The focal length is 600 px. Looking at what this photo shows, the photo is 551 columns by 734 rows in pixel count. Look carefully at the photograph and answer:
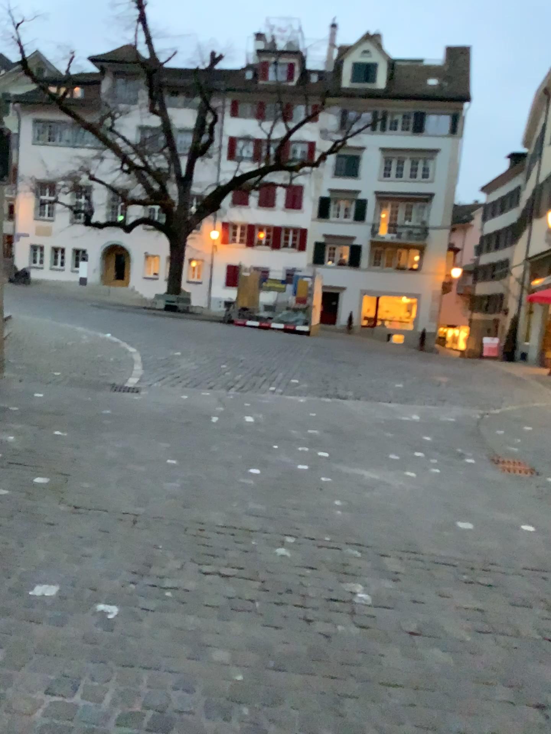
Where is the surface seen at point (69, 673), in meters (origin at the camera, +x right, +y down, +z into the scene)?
(-0.70, 1.07, 2.05)

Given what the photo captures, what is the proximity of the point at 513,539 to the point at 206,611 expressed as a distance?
92.1 inches

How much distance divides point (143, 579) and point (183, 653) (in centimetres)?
61

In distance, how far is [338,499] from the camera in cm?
437

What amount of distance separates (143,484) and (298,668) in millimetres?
2127

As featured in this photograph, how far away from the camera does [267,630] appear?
2480 millimetres

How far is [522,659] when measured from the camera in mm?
2506

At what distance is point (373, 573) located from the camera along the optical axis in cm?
318

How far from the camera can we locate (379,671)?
2.30m

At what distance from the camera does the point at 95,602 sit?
254cm

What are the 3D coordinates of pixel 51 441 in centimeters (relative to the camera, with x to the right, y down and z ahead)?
(-178, 66, 482)

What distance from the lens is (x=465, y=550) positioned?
12.1 feet

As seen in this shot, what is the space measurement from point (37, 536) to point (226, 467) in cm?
185

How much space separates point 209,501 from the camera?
13.0ft

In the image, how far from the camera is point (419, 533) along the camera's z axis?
3.87 meters

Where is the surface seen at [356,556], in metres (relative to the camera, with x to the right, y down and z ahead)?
(0.46, 1.11, 3.38)
